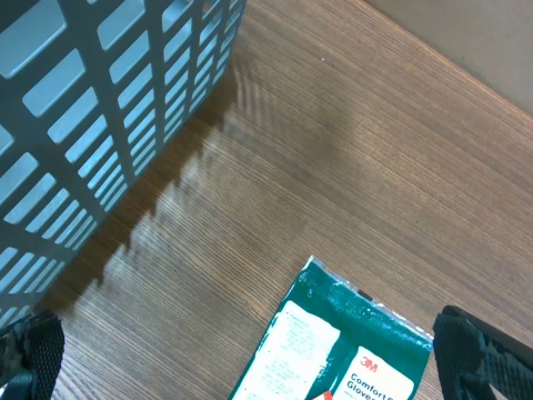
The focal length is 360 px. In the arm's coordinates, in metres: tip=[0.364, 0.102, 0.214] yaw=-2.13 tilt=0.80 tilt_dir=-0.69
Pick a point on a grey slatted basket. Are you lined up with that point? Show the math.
Grey slatted basket: pixel (51, 88)
Spot straight below the gripper: (215, 325)
Gap right in the picture ≈ -0.069 m
Gap up in the picture ≈ 0.081 m
Picture right, in the arm's axes = (cos(yaw), sin(yaw)) = (cos(-2.13), sin(-2.13)) = (-0.531, -0.848)
Picture up, in the arm's axes = (-sin(yaw), cos(yaw)) = (0.848, -0.531)
Move = gap right × picture right + gap up × picture up = -0.069 × (-0.531, -0.848) + 0.081 × (0.848, -0.531) = (0.105, 0.016) m
Target = tip + move = (0.364, 0.102) + (0.105, 0.016) = (0.469, 0.118) m
Distance to move = √(0.105² + 0.016²) = 0.106 m
Lined up (within 0.02 m)? 0.106 ≥ 0.02, so no
